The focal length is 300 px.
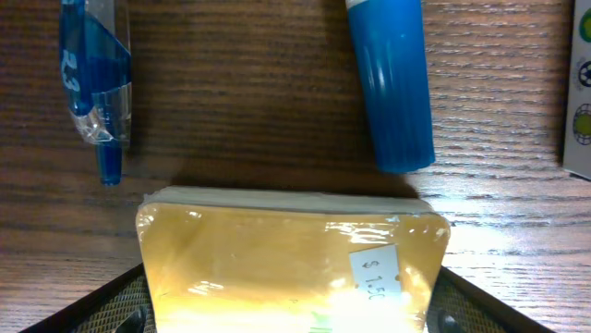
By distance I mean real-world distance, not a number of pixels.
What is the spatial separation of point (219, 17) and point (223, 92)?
18 millimetres

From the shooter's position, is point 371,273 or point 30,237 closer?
point 371,273

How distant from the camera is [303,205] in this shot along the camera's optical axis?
0.07 m

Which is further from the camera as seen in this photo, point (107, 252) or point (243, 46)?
point (107, 252)

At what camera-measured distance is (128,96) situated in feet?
0.25

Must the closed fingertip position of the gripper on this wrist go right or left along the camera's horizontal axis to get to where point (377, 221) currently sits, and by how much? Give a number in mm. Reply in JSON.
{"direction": "right", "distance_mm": 20}

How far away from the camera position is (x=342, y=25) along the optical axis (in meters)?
0.07

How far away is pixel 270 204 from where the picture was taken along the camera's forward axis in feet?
0.24

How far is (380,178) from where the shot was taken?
0.09 metres

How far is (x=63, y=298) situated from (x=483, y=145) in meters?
0.14

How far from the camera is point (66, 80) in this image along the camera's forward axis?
0.06 metres

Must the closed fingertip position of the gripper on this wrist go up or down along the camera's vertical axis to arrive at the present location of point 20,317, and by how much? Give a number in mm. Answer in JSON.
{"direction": "down", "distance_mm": 20}

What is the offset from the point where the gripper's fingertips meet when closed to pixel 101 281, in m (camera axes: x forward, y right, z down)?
(0.006, -0.065, 0.005)

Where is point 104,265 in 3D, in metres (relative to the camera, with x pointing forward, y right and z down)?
(0.099, -0.063, 0.033)

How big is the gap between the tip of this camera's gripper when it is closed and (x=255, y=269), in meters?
0.02

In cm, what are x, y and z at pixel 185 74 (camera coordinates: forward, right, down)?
(7.9, -2.8, -2.4)

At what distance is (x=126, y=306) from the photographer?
0.244 ft

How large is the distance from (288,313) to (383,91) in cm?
6.1

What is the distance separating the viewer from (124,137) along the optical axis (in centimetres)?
7.8

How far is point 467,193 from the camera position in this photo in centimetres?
8.8

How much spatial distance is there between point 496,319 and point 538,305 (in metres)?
0.06

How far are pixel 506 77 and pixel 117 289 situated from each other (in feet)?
0.37

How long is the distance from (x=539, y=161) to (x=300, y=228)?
2.81 inches

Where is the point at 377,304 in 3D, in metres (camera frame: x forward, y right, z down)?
(0.078, 0.022, 0.036)
